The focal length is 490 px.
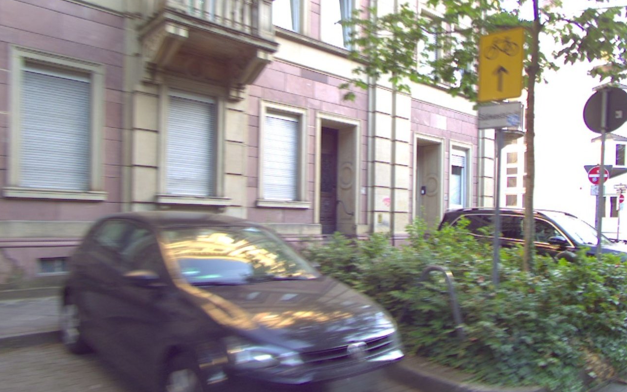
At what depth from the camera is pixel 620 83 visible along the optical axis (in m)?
6.52

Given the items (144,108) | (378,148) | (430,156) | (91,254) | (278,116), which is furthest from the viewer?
(430,156)

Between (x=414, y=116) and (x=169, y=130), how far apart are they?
734 centimetres

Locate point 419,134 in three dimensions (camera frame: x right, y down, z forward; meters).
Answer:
(2.96, -1.63, 13.77)

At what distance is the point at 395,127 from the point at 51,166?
833 centimetres

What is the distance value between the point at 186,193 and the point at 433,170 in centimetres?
835

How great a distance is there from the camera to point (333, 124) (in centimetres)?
1225

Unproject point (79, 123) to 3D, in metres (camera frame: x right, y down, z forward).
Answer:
(-3.82, -1.14, 7.84)

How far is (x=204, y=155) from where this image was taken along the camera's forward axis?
9159mm

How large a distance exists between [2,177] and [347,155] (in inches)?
300

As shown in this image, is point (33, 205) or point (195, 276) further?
point (33, 205)

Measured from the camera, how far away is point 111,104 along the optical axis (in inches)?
316

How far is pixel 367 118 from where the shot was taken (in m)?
12.3

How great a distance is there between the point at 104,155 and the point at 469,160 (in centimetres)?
1137

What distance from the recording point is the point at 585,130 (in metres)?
28.8

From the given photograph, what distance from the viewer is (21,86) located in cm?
728

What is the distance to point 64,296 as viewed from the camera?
507 centimetres

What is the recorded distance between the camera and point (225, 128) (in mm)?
9294

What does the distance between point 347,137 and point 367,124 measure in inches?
23.2

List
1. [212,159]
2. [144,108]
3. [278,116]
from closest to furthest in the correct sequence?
[144,108]
[212,159]
[278,116]

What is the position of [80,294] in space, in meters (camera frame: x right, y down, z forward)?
(-2.25, 0.91, 4.57)

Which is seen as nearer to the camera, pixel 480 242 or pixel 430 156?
pixel 480 242

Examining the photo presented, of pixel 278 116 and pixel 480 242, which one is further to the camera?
pixel 278 116
